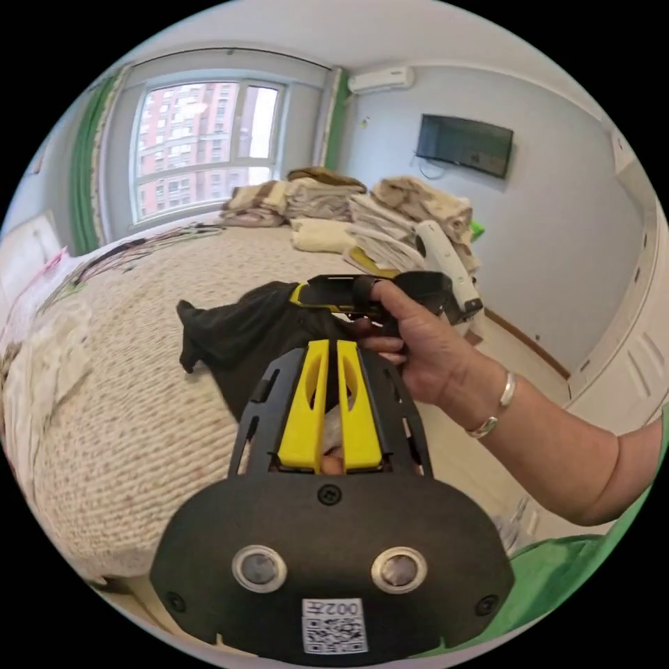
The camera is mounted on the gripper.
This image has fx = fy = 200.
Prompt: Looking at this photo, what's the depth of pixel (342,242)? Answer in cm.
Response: 63.4 cm

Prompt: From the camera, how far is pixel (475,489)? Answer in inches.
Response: 26.3 in

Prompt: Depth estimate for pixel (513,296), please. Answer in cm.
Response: 161.0 cm

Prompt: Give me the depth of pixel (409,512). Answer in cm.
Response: 4.0 cm

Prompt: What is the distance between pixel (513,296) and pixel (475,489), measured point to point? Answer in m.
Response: 1.974 m

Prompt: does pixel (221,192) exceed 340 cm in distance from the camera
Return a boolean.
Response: False

